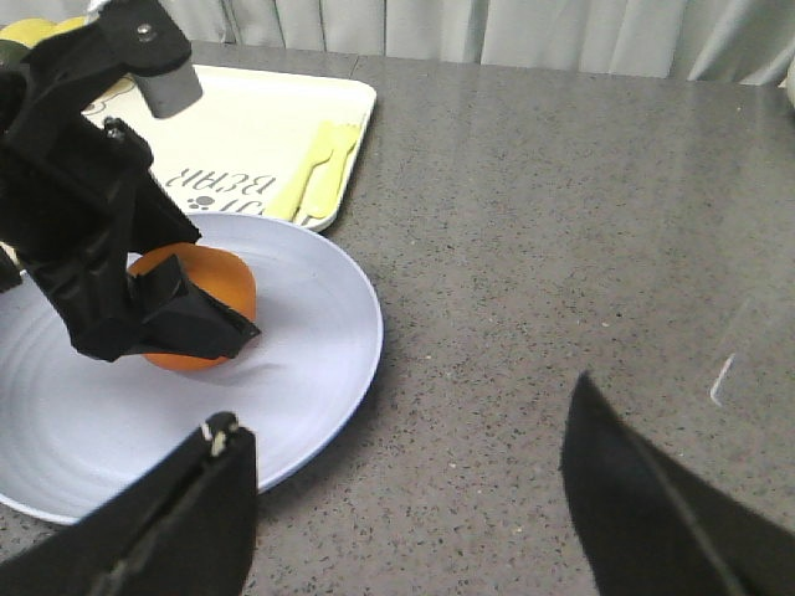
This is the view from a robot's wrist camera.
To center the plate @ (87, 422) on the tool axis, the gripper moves 17 centimeters to the left and 11 centimeters down.
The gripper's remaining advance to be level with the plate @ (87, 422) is 18 centimeters.
